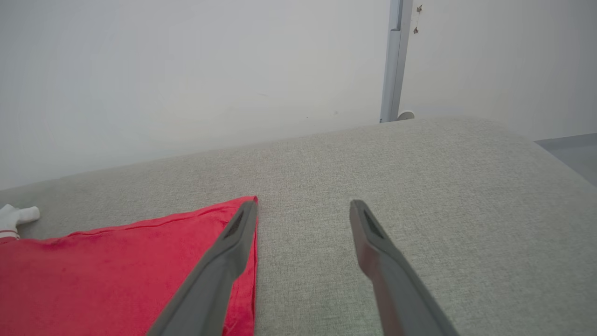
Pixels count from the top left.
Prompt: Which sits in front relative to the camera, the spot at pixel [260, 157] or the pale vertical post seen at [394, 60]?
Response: The spot at pixel [260, 157].

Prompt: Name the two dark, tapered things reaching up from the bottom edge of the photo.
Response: Gripper fingers

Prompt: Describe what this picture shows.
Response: A robot gripper's two fingers reach over a grey, fabric-like surface with a red cloth lying on the left and a pale wall behind.

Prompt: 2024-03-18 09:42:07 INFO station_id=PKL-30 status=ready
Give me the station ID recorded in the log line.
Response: PKL-30

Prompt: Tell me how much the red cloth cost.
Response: The photo can't show what the cloth cost.

